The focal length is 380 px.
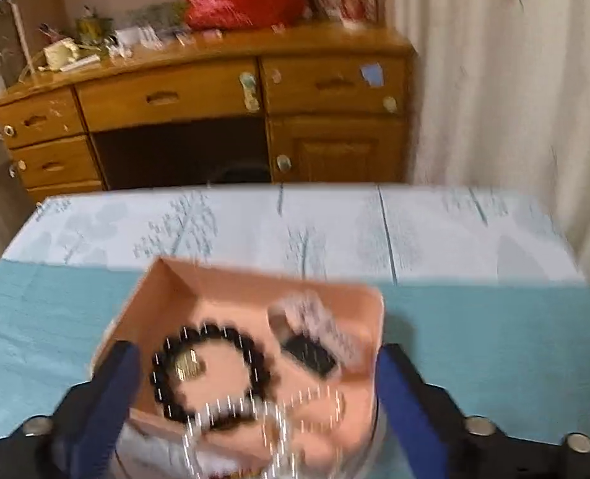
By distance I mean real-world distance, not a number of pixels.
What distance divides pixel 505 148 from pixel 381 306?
429 millimetres

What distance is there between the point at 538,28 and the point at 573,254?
0.302m

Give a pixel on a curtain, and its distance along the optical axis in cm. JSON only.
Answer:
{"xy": [550, 76], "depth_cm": 38.3}

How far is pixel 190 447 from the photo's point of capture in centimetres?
19.9

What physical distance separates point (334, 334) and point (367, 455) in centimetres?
8.9

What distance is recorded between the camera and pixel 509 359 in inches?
10.62

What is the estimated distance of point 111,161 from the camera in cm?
104.8

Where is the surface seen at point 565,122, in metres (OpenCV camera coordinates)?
(0.344, -0.147, 0.371)

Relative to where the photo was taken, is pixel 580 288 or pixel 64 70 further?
pixel 64 70

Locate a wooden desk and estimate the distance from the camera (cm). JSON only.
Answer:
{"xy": [210, 94], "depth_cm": 88.0}

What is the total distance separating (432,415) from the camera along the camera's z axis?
0.271ft

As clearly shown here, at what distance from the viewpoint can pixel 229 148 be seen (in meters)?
1.162

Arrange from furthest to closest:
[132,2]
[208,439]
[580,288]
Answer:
[132,2], [580,288], [208,439]

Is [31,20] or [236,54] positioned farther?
[31,20]

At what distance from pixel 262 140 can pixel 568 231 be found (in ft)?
2.869

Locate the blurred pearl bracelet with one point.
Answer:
(241,440)

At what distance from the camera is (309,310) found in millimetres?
244

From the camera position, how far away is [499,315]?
304mm

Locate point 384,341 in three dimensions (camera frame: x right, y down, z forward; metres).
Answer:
(0.073, 0.082, 0.295)

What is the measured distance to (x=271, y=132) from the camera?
0.947m

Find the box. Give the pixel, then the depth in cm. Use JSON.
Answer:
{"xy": [259, 287], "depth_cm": 29.8}
